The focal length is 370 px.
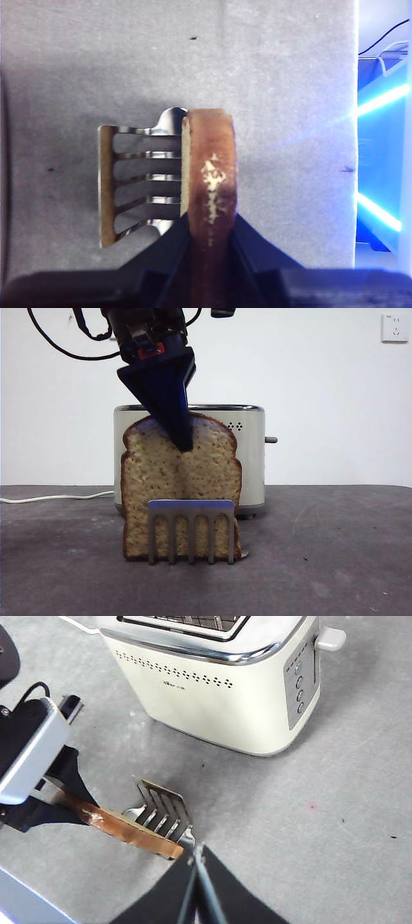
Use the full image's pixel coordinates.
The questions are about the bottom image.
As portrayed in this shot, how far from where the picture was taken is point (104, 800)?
0.520 metres

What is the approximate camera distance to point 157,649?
1.299ft

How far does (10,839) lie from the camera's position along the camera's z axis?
523 mm

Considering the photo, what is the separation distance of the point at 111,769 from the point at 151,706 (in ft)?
0.365

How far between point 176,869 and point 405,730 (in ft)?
1.454

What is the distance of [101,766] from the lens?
1.818ft

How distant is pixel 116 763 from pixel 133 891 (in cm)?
19.9

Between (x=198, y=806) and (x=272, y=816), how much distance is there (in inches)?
3.81

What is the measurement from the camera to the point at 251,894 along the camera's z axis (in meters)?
0.094

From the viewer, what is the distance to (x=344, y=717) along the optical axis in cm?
49.5

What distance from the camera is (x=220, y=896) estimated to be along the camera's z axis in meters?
0.091

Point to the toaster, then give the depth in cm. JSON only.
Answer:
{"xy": [215, 679], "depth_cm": 38.6}

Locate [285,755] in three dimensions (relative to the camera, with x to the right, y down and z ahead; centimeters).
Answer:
(10.5, -1.9, 48.6)

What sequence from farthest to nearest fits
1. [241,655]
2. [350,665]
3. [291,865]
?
[350,665]
[291,865]
[241,655]

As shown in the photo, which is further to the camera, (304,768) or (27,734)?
(304,768)

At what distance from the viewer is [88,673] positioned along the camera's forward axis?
0.682 metres

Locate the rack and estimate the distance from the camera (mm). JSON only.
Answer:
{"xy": [162, 806], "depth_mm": 487}

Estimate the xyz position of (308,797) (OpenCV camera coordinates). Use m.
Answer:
(0.123, 0.034, 0.447)

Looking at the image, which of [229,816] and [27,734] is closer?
[27,734]
